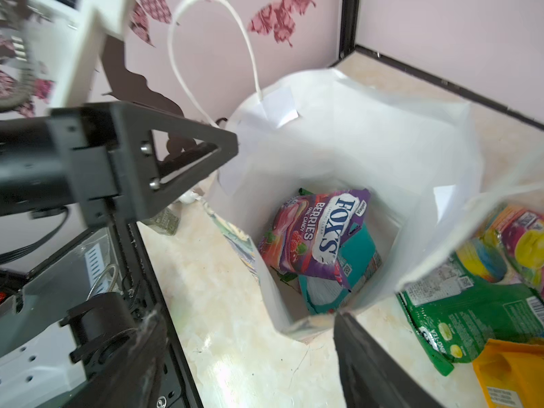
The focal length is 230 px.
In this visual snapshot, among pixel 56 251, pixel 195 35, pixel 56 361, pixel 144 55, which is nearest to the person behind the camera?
pixel 56 361

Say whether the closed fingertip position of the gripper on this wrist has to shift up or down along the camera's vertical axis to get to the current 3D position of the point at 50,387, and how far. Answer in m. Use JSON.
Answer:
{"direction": "down", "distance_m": 0.141}

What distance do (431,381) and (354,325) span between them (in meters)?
0.336

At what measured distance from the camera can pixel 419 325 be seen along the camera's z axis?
33.1 cm

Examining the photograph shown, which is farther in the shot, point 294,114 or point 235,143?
point 294,114

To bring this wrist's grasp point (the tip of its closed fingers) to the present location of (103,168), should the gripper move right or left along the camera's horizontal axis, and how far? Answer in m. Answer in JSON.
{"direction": "left", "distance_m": 0.084}

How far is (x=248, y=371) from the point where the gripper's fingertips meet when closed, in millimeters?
320

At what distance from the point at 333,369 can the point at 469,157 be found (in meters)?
0.304

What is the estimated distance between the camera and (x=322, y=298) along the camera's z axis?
0.305m

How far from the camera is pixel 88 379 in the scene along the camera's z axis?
249mm

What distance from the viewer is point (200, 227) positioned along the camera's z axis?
0.475 meters

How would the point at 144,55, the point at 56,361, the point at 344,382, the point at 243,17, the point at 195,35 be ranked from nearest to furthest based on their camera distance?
the point at 344,382
the point at 56,361
the point at 144,55
the point at 195,35
the point at 243,17

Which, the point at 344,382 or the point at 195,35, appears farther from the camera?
the point at 195,35

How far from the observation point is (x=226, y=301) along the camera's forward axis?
15.82 inches

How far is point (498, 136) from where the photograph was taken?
0.451 m

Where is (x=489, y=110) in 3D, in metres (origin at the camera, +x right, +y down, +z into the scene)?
(0.412, -0.169, 0.478)

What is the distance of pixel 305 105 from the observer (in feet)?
0.817

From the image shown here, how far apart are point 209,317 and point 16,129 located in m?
0.358

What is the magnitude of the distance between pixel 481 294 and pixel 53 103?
46.1 cm

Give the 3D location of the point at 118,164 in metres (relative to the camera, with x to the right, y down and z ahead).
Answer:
(-0.089, -0.022, 0.122)

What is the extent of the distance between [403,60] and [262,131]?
1.764ft

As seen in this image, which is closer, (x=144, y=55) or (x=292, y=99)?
(x=292, y=99)

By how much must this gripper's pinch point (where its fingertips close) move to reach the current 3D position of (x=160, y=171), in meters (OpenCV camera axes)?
(-0.068, -0.068, 0.059)

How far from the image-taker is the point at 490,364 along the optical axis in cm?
29.6

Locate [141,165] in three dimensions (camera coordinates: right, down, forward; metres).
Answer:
(-0.079, -0.022, 0.129)

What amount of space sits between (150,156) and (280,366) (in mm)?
342

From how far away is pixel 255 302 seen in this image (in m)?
0.393
